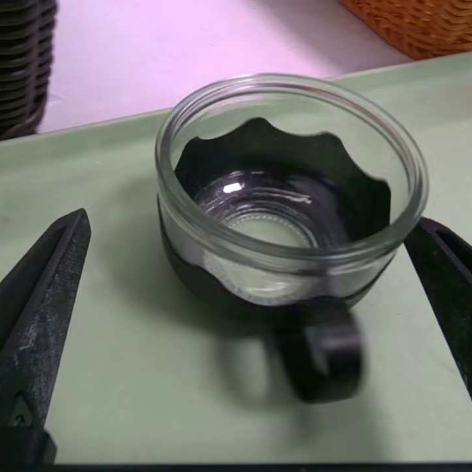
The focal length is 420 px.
Q: If you cut the photo in half but wanted to keep the handle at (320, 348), which half would you keep, right or left?
A: Right
Q: Which border of the image, right or left, is nearer to the handle?
A: Right
